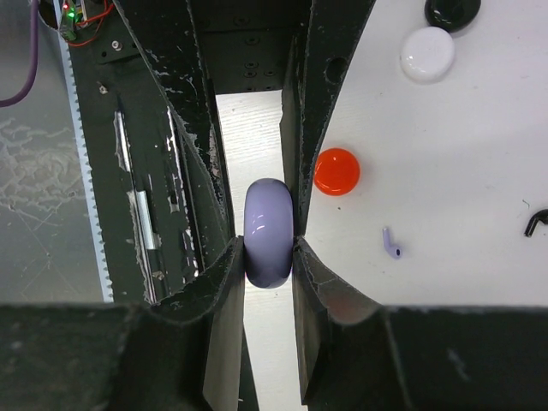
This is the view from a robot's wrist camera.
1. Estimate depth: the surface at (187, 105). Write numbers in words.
One hundred sixteen millimetres
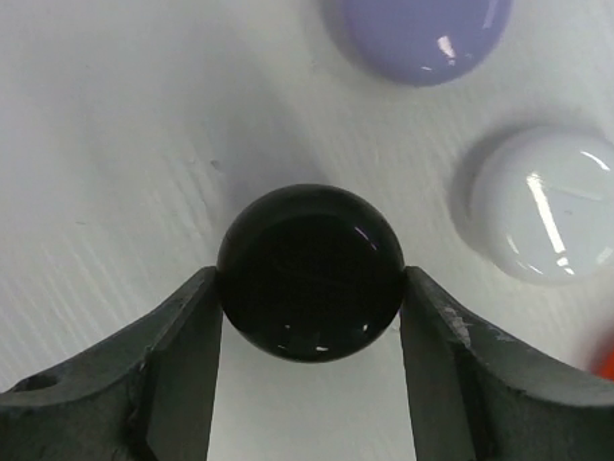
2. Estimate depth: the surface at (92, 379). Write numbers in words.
Seventy-six millimetres
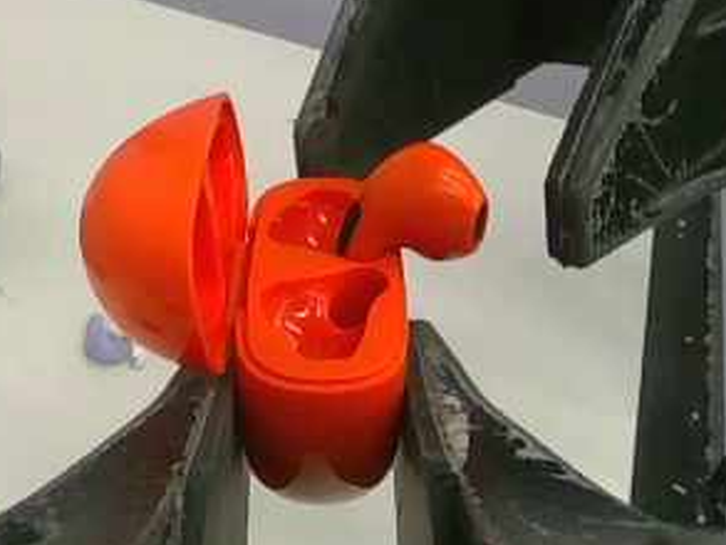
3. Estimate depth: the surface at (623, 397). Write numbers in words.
Four hundred eighty-three millimetres
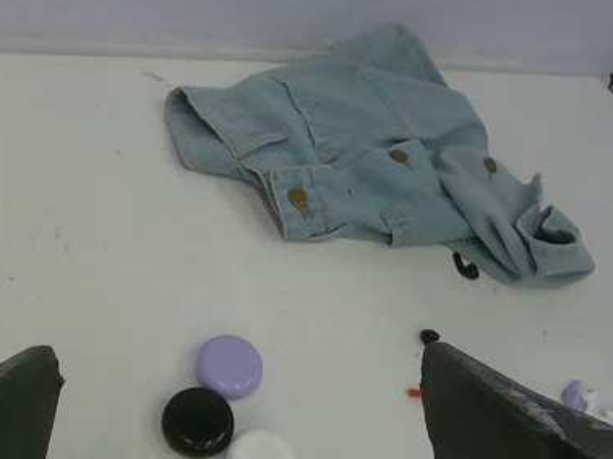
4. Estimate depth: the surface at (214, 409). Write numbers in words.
Four hundred sixteen millimetres
